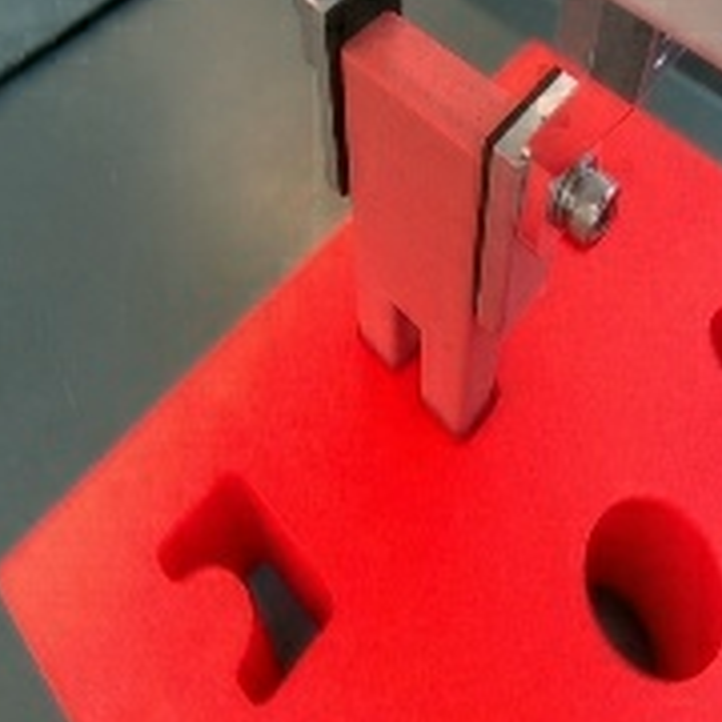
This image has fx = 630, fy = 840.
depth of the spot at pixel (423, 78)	12.1 cm
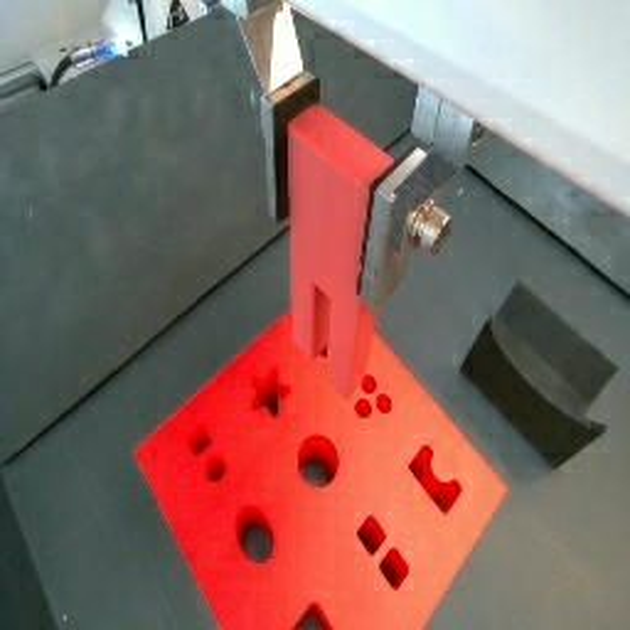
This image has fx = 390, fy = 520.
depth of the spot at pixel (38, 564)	32.9 cm
